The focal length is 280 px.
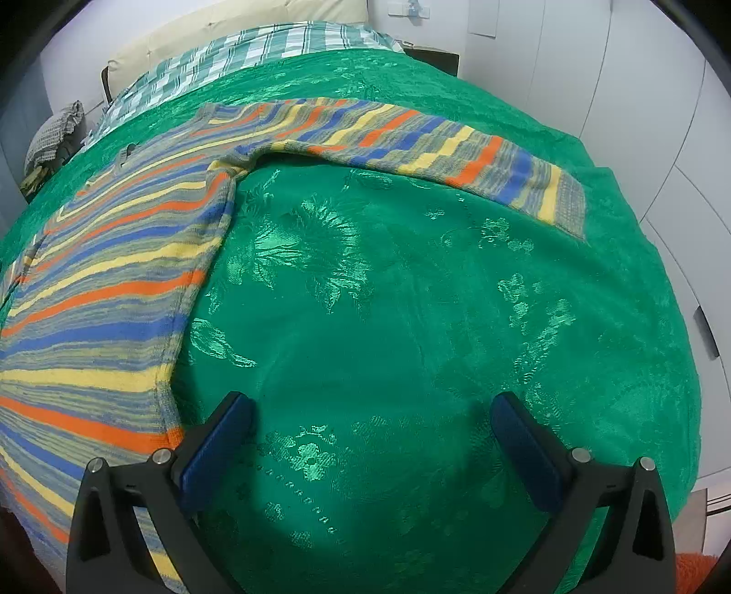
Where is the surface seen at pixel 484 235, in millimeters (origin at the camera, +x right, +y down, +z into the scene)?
(63, -44, 143)

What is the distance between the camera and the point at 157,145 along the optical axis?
244 mm

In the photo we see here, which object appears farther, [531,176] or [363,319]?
[531,176]

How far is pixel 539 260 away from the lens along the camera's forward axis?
0.137 meters

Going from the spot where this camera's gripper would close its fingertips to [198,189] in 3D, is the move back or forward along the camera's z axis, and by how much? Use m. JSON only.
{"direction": "forward", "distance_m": 0.047}

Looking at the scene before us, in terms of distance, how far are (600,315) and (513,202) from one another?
0.085 metres

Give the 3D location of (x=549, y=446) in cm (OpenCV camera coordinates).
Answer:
(5.6, 4.1, 6.9)

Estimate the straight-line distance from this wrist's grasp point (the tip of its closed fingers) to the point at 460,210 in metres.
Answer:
0.108

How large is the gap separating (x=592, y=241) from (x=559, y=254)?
5.0cm

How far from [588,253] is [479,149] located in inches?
4.48

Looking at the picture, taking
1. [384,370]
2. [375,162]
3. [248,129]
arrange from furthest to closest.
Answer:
[248,129] > [375,162] > [384,370]

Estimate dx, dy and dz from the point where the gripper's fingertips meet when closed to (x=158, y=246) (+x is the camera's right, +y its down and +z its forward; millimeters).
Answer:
(-140, -82, 15)

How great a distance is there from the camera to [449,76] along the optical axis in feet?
1.270

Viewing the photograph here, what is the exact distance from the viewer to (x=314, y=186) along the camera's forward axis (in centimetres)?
16.1

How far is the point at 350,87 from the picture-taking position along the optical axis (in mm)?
337

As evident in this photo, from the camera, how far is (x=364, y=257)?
13.5 cm

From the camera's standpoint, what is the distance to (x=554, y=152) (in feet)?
0.743

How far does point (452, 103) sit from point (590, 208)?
0.245 meters

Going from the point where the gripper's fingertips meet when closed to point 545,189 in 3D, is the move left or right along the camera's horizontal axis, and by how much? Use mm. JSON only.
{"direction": "right", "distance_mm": 126}

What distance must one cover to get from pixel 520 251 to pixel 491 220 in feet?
0.078

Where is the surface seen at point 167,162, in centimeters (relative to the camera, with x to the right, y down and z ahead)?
(-21.2, -15.9, 20.8)

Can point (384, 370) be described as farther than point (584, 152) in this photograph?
No

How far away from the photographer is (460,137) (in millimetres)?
190

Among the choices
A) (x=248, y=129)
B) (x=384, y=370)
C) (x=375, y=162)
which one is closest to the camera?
(x=384, y=370)

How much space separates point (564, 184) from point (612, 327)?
0.127m

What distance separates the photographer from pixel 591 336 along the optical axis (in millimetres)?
114
